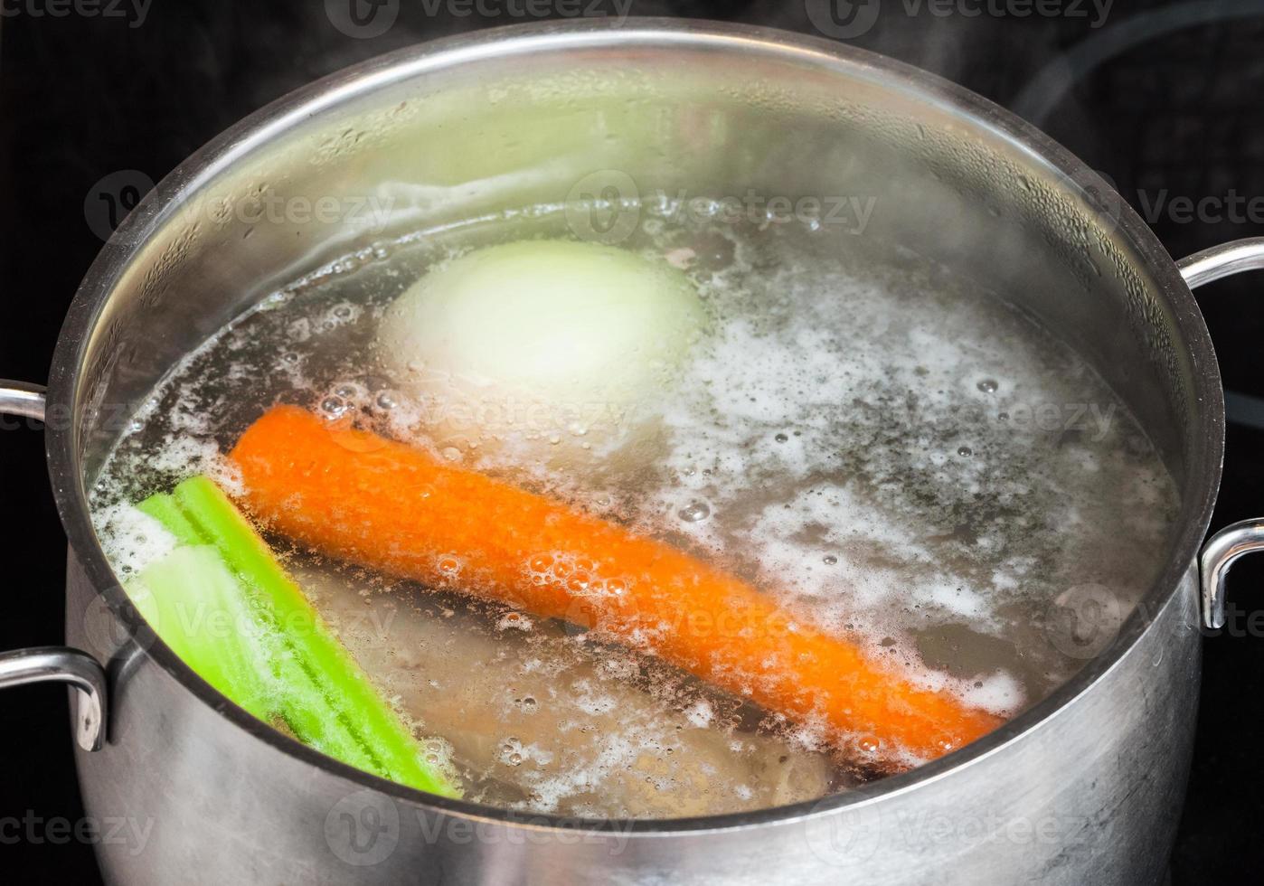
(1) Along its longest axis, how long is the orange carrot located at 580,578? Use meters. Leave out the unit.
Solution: 0.17
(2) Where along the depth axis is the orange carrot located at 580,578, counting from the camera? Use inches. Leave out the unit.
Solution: 19
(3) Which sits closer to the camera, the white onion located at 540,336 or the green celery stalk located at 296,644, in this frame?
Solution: green celery stalk
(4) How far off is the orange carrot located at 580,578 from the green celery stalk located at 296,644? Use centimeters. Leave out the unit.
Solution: 6
